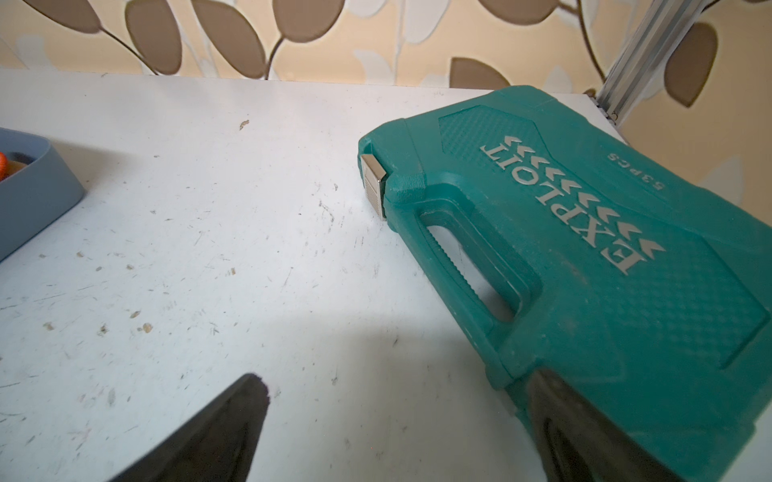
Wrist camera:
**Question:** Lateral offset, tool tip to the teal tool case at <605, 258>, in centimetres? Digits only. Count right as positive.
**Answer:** +11.4

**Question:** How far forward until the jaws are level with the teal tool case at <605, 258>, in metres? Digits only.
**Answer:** 0.064

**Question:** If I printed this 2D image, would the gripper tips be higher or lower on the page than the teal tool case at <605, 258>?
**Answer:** lower

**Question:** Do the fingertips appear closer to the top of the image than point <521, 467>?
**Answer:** yes

